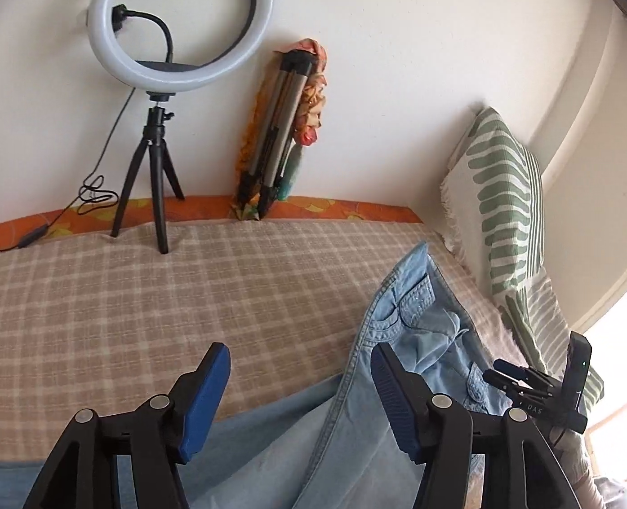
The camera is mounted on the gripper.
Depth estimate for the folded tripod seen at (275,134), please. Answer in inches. 16.2 inches
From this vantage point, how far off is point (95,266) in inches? 11.8 inches
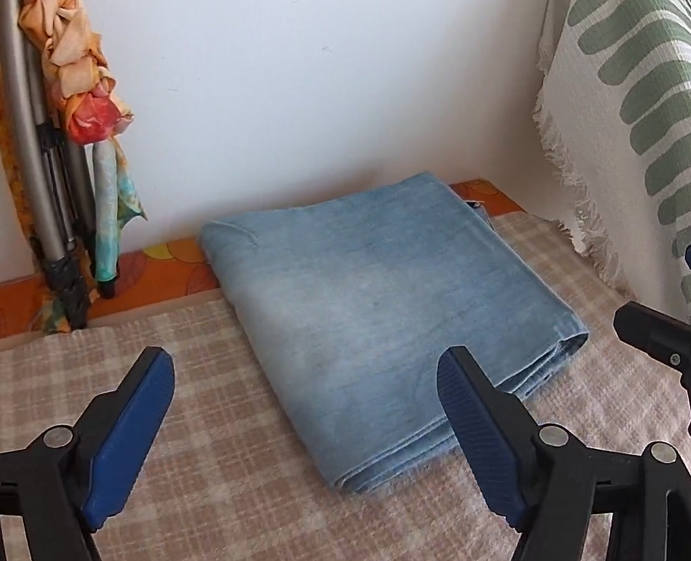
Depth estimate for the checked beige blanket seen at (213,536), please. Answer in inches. 8.1 inches
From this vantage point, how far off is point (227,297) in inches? 12.8 inches
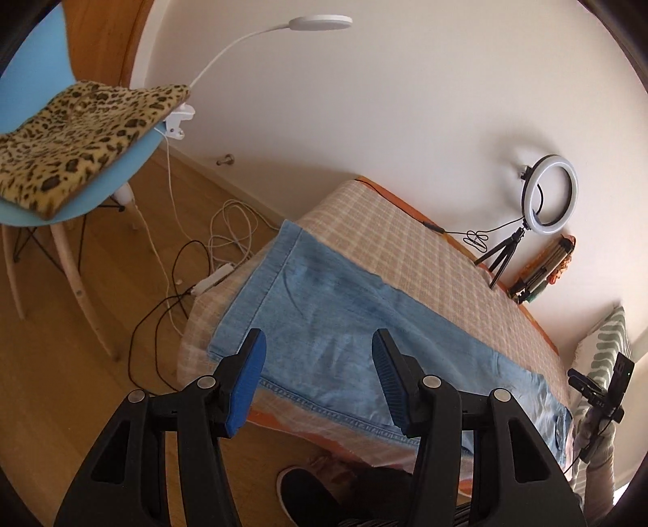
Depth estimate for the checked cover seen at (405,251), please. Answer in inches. 19.8 inches
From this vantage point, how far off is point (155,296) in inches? 22.0 inches
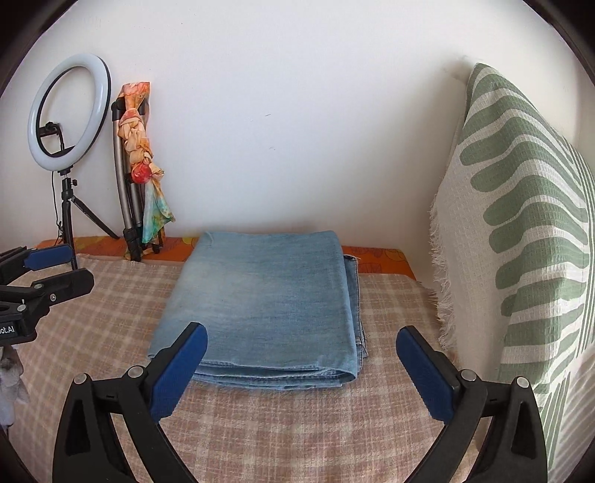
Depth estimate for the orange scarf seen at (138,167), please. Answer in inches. 10.5 inches
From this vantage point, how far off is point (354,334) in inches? 9.2 inches
